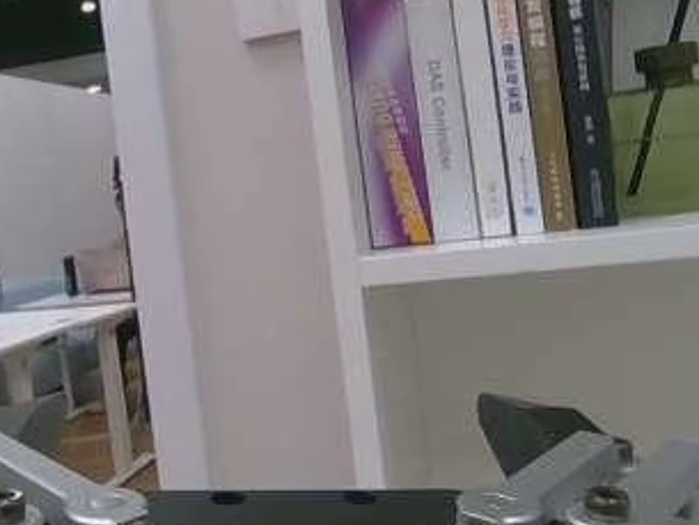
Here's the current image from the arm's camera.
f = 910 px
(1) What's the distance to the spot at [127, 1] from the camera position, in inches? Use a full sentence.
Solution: The distance from the camera to the spot at [127, 1] is 32.7 inches.
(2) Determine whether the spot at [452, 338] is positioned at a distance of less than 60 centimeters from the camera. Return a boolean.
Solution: False
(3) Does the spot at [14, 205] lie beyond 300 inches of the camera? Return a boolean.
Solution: False
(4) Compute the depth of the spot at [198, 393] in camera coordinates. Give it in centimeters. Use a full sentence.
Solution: The distance from the camera to the spot at [198, 393] is 86.1 centimeters.
